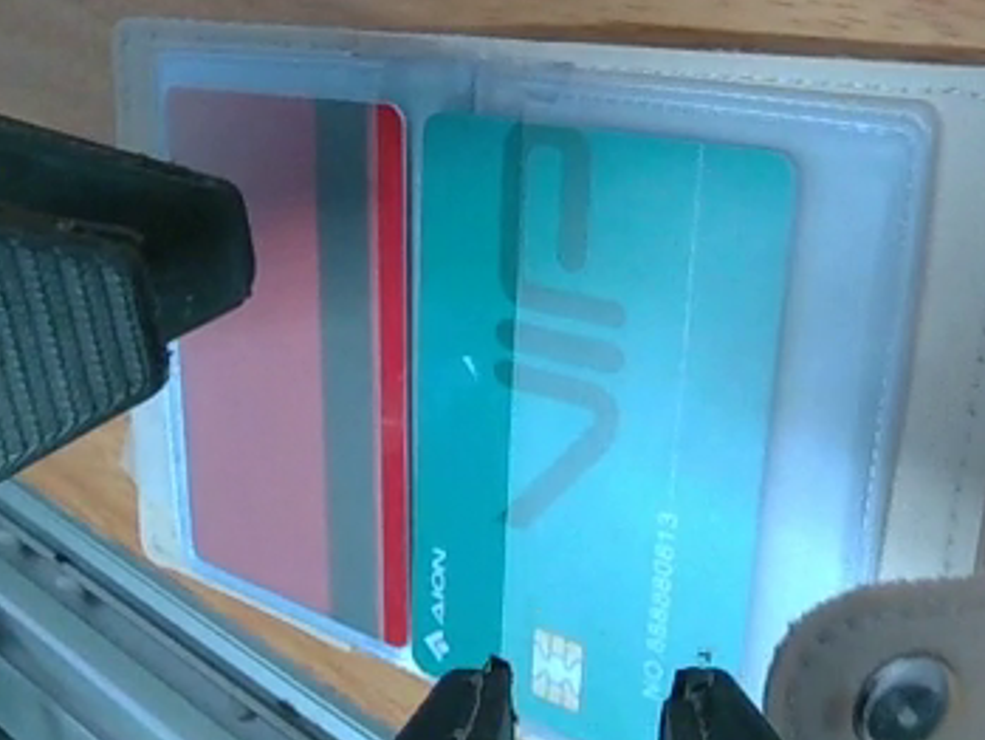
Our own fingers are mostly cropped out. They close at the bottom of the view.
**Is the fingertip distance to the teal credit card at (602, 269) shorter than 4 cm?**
No.

